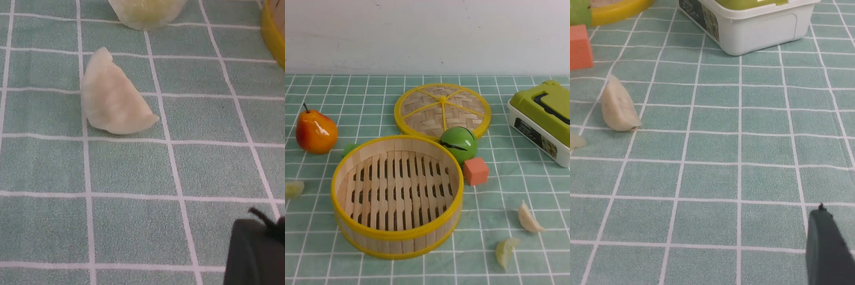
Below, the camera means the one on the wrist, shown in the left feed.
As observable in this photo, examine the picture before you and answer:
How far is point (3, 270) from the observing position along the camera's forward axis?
0.732 ft

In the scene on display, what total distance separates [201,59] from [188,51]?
0.036 ft

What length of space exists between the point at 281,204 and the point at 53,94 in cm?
14.2

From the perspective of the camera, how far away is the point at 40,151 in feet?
0.902

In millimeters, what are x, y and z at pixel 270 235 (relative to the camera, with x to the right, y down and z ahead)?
(26, 19, 110)

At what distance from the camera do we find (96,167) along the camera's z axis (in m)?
0.274

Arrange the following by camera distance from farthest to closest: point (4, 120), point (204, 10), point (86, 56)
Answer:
1. point (204, 10)
2. point (86, 56)
3. point (4, 120)

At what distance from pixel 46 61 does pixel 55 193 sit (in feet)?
0.357

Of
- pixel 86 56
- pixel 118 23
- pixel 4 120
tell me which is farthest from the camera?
pixel 118 23

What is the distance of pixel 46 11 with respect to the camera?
0.369m

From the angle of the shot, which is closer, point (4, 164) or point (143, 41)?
point (4, 164)

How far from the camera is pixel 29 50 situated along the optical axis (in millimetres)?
334

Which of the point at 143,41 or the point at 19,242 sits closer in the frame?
the point at 19,242

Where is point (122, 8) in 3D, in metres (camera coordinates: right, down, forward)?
(-0.014, -0.097, 0.371)

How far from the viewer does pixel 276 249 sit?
4.15 inches

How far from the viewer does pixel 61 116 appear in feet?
0.971

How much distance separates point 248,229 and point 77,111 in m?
0.201

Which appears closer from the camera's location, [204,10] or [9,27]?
[9,27]

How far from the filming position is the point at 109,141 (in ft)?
0.948

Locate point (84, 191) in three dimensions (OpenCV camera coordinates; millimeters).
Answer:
(-30, 25, 262)

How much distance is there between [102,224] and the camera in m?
0.250

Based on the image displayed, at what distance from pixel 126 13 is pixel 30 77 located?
0.319 ft
